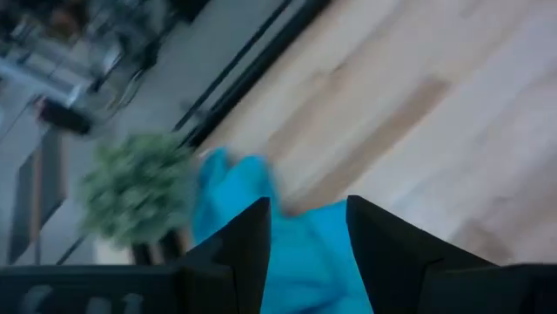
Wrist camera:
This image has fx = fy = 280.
Along the gripper's own up/down axis, how far is the blue cloth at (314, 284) from the gripper's pointing line in m? Use a full sentence.
The gripper's vertical error to the blue cloth, expressed in its own frame, is 0.139 meters down.
Looking at the gripper, is the blue cloth off to its left or its right? Use a full sentence.
To grasp the blue cloth, the jaws have to slide right.
How much approach distance remains between the fingertips and the blue cloth in m? Use a full sentence.
Projected onto the approach axis, the distance from the fingertips to the blue cloth comes to 0.106 meters.
